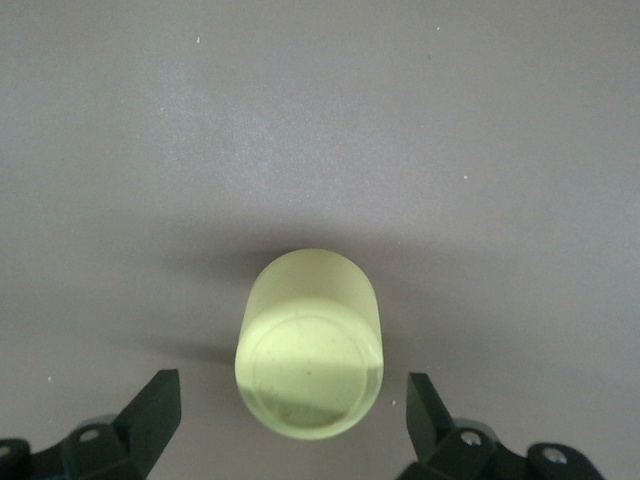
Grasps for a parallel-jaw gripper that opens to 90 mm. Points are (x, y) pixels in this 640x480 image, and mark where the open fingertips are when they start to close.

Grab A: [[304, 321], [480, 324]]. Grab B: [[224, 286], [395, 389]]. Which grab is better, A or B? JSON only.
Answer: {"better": "B", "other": "finger_hits_object"}

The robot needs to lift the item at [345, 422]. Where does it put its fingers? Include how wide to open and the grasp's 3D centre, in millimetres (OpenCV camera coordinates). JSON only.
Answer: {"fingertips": [[223, 328], [399, 338]], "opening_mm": 78, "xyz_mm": [-5, 41, 170]}

